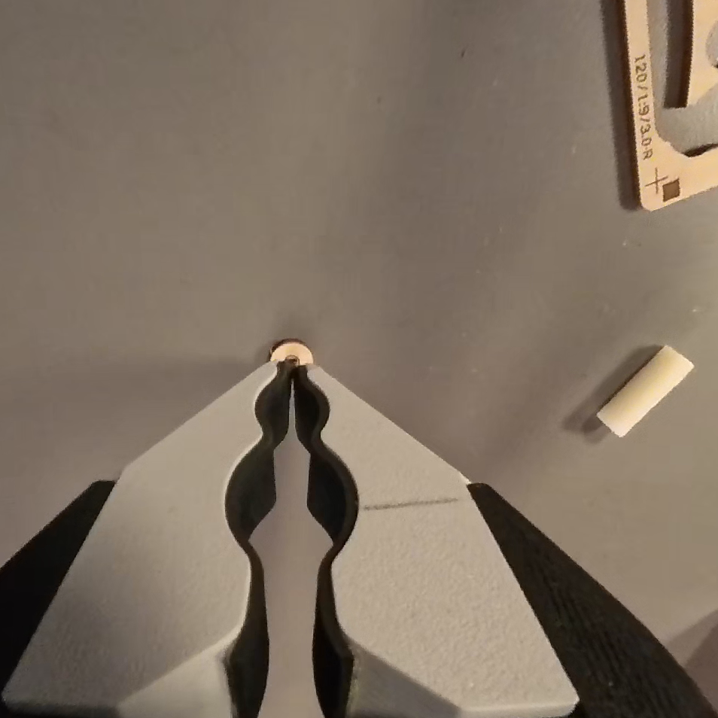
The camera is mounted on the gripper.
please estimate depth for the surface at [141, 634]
6.7 centimeters
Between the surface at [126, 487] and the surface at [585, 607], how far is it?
6.7 centimeters
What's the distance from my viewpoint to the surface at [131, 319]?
14.8 centimeters
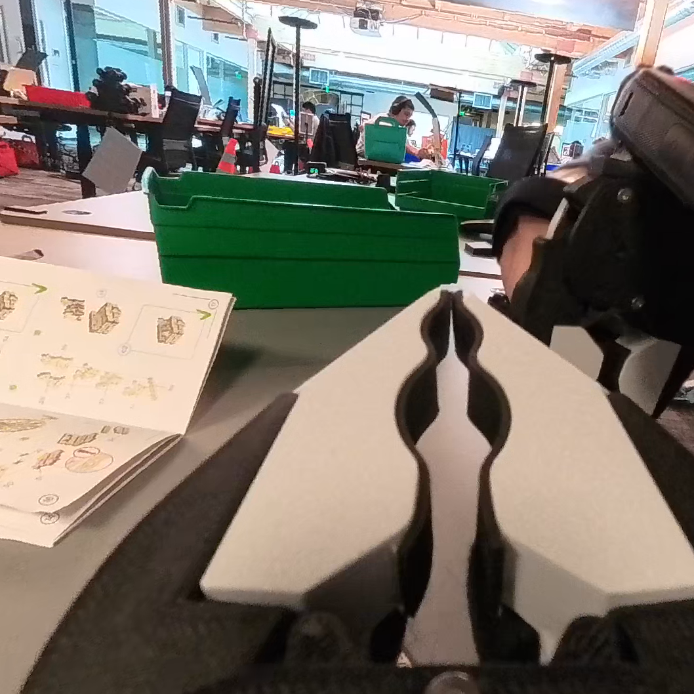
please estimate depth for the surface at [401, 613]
19.2 centimeters
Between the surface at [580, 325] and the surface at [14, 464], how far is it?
25.0 centimeters
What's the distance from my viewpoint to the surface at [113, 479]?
26.8 centimeters
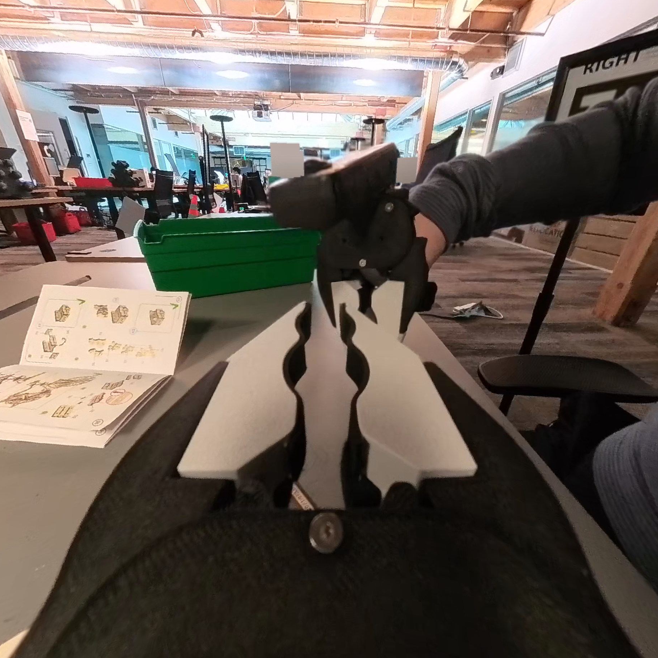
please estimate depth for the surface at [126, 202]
372.0 centimeters
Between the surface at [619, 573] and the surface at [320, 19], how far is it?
619.6 centimeters
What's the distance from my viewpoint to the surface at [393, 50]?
457.8 centimeters
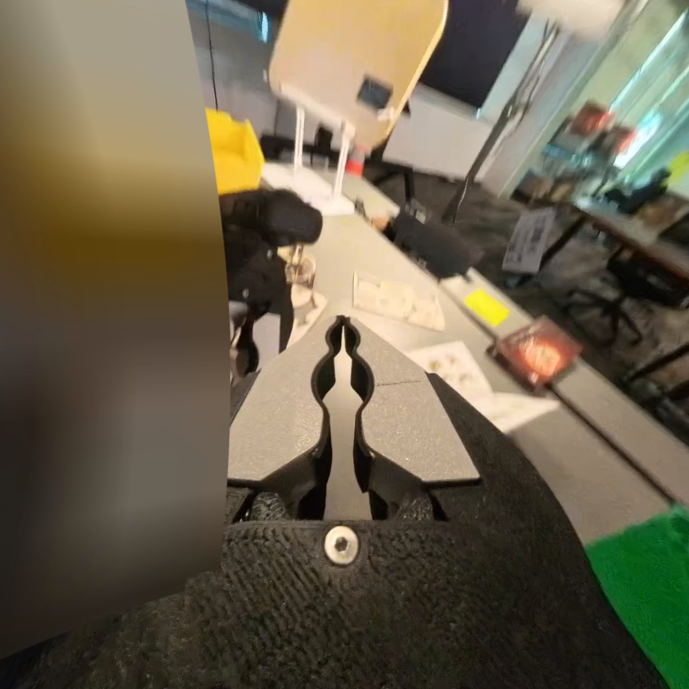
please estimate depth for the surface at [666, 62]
451.7 centimeters
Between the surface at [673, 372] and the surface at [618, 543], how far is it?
295.9 centimeters
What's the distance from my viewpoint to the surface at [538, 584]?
4.5 centimeters
